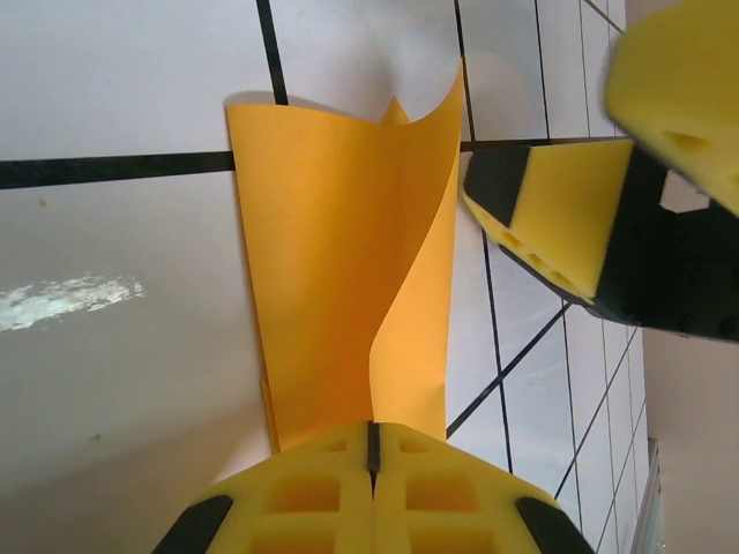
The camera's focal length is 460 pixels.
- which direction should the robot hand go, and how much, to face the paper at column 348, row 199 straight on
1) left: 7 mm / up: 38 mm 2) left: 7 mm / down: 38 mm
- 1) left: 7 mm / up: 38 mm
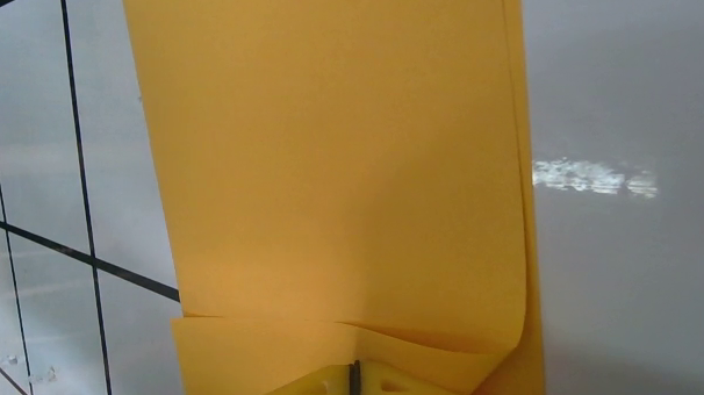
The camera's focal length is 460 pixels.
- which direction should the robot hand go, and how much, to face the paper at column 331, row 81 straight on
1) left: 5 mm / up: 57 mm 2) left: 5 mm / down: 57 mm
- 1) left: 5 mm / up: 57 mm
